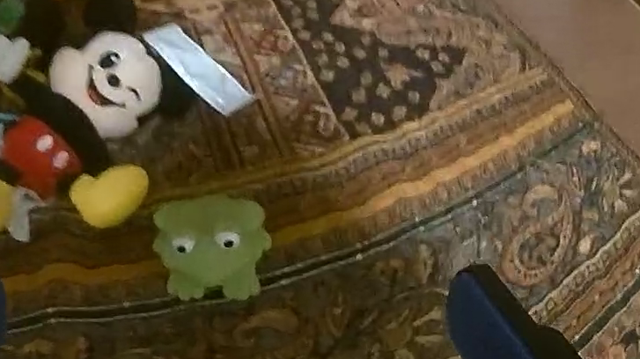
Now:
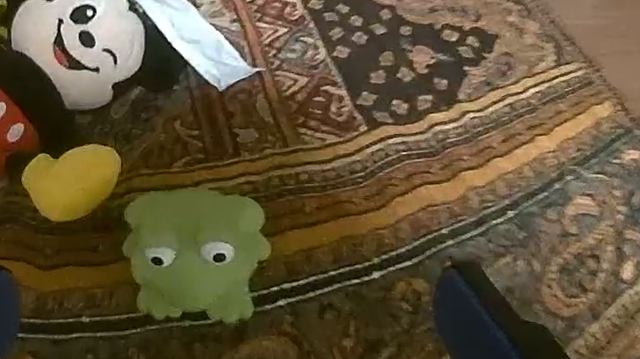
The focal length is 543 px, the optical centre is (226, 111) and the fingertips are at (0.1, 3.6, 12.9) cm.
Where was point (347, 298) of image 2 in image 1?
[335, 276]
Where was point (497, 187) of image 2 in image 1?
[464, 181]
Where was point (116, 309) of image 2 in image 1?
[151, 294]
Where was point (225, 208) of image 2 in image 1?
[233, 210]
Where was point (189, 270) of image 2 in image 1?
[206, 256]
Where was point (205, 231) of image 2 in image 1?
[217, 226]
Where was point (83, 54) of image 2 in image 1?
[111, 93]
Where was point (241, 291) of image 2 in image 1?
[250, 274]
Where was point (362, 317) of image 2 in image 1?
[348, 290]
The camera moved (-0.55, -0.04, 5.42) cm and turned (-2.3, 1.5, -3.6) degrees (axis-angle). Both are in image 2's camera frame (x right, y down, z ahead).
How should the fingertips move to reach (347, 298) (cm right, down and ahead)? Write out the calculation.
In image 1: (335, 276)
Lens distortion: large, but it has little effect on this depth
Without the rotation = (335, 276) rotated by (2.3, -1.5, 3.6) degrees = (309, 258)
Shift in y = 258 − 298 = -40 px
Pixels from centre = 258 − 111 = 147 px
Depth = (focal length × move down − pixels from centre × move ahead) / shift = (543 × (-0.04) − 147 × 5.42) / (-40) = (-21.72 − 796.74) / (-40) = -818.46 / (-40) = 20.5 cm
Right of the camera ≈ 4.9 cm
Down from the camera ≈ 7.5 cm
From the fingertips = (right, down, depth) − fingertips = (4.9, 7.5, 20.5) − (0.1, 3.6, 12.9) = (4.8, 3.9, 7.6) cm
Between the fingers? no
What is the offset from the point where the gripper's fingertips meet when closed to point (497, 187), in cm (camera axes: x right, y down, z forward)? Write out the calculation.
In image 1: (464, 181)
Lens distortion: too large to triangulate
Depth ≈ 23.4 cm
Right of the camera ≈ 12.9 cm
Down from the camera ≈ 3.6 cm
From the fingertips = (right, down, depth) − fingertips = (12.9, 3.6, 23.4) − (0.1, 3.6, 12.9) = (12.8, 0.0, 10.5) cm
Between the fingers? no
